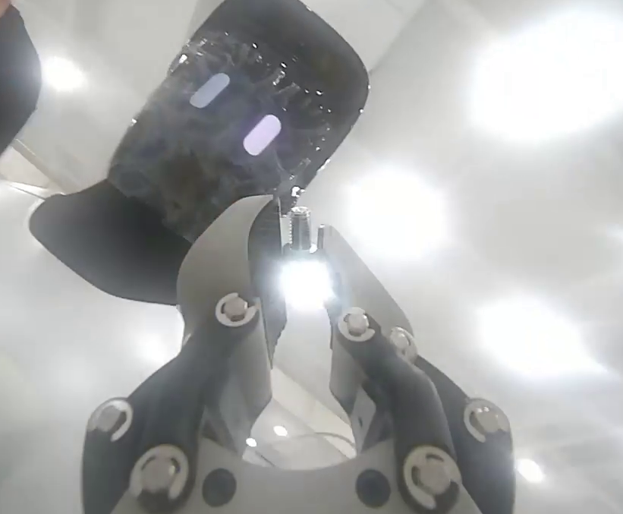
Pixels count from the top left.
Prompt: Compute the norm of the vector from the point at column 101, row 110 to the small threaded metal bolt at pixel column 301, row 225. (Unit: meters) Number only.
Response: 5.29

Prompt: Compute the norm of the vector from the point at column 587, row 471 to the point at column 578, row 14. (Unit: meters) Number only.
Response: 4.88

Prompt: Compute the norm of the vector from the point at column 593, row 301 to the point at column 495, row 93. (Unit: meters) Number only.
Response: 2.23

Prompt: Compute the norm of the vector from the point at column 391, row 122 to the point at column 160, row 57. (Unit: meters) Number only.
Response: 3.00

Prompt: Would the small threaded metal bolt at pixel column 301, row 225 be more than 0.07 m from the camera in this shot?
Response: Yes

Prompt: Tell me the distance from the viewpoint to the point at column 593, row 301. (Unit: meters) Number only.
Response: 3.52

